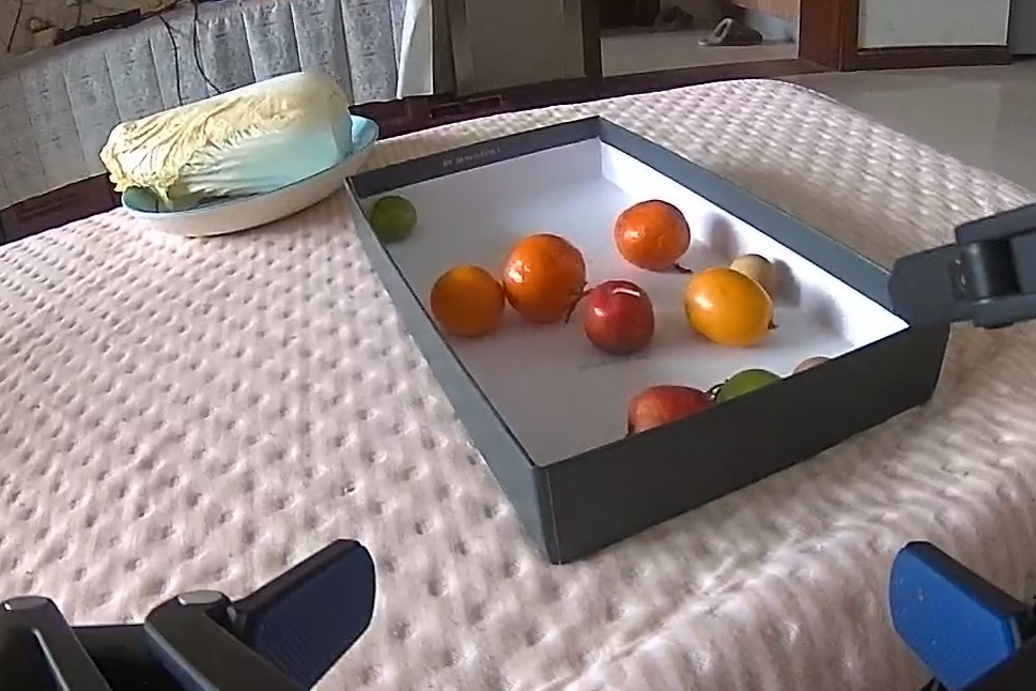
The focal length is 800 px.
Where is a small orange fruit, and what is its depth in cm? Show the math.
Pixel: (466, 303)
Edge pixels: (466, 265), (466, 337)
Apparent span = 337 - 265 = 72 px
Actual span ≈ 3.2 cm
Distance = focal length × actual span / apparent span = 800 × 3.2 / 72 = 35.6 cm
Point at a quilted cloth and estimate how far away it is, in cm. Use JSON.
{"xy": [110, 418], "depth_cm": 32.6}
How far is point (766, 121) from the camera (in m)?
0.639
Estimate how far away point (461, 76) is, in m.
2.188
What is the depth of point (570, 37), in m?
2.259
